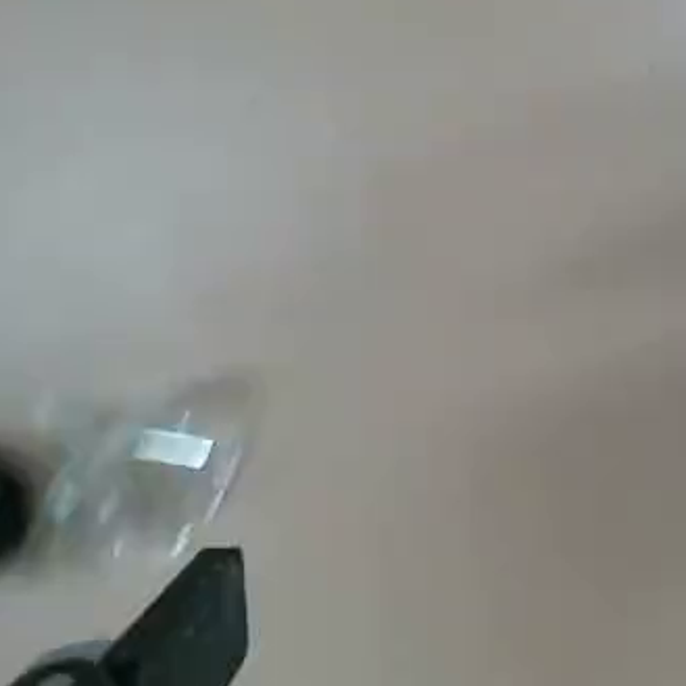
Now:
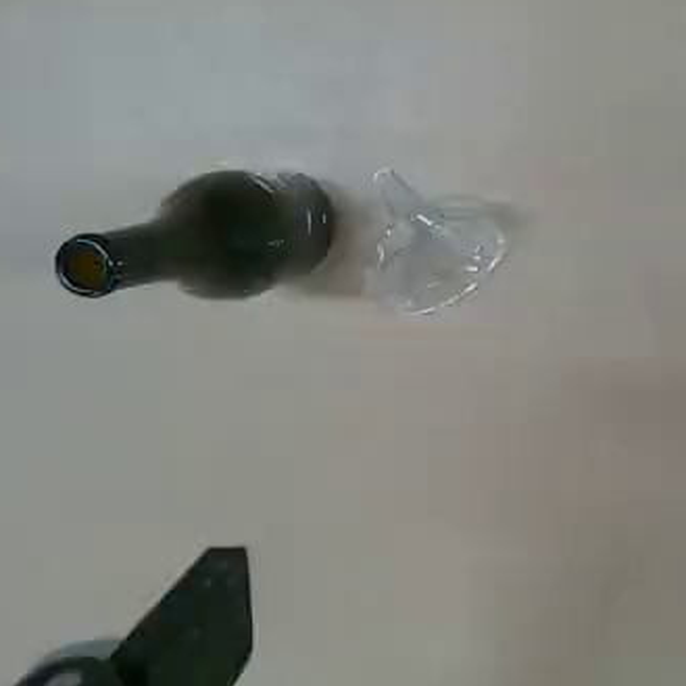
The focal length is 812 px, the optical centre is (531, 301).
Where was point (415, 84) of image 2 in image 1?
[33, 281]
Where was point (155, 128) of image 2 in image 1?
out of view
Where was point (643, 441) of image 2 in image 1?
[512, 576]
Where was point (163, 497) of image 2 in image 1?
out of view
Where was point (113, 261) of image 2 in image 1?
out of view
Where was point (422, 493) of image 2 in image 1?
out of view
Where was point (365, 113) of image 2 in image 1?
out of view
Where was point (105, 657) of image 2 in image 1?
on the gripper
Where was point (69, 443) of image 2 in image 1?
out of view
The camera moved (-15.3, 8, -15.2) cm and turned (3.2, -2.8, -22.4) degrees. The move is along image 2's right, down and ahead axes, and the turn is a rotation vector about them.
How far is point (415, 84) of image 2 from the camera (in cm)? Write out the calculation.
Same point in image 1: (33, 281)
Lens distortion: small
Without the rotation = (33, 281) rotated by (-3.2, 2.8, 22.4) degrees = (123, 151)
Parallax in x = 123 - 415 = -292 px
Pixels from centre = 123 - 531 = -408 px
Depth = (focal length × move right - pixels from centre × move ahead) / parallax = (812 × (-15.3) - (-408) × (-15.2)) / (-292) = (-12423.6 - 6201.6) / (-292) = -18625.2 / (-292) = 63.8 cm
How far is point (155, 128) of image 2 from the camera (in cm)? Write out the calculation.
Same point in image 1: out of view, so can't triangulate
Depth by eye ≈ 63.3 cm
